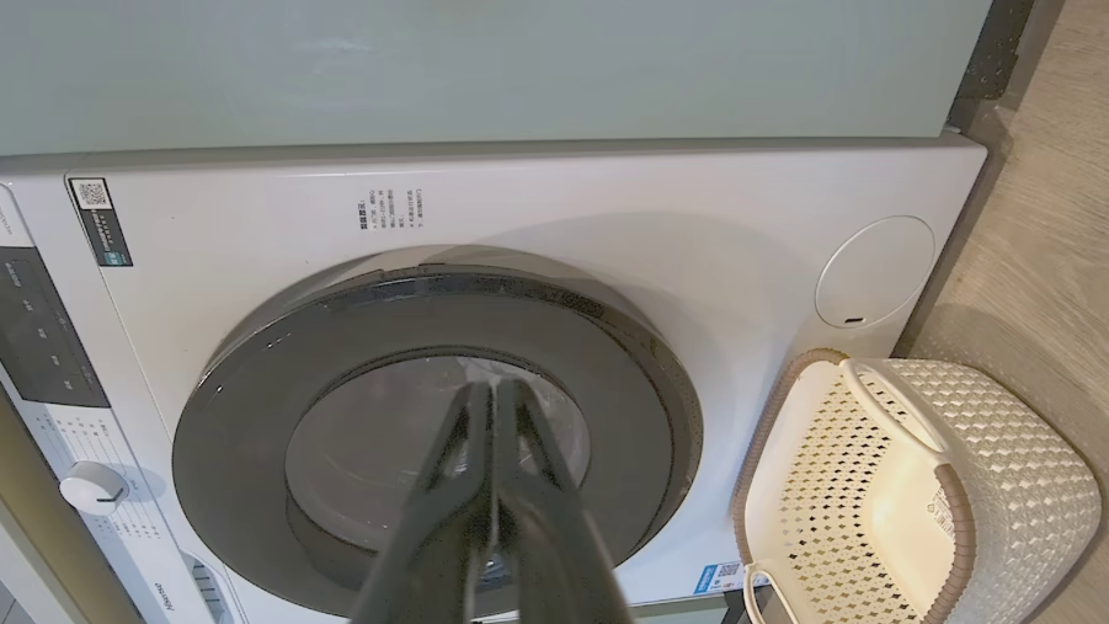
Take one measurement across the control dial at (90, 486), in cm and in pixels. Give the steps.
Real span ≈ 5.5 cm
Endpoints: (70, 471), (117, 506)
Span in pixels = √((117 - 70)² + (506 - 471)²) = 59 px
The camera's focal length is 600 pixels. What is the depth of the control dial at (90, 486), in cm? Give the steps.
Distance = focal length × real span / span in pixels = 600 × 5.5 / 59 = 55.9 cm
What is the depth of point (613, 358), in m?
0.470
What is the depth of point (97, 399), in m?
0.501
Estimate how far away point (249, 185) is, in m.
0.387
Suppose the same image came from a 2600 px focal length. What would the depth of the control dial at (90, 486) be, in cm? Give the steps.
Distance = focal length × real span / span in pixels = 2600 × 5.5 / 59 = 242.4 cm
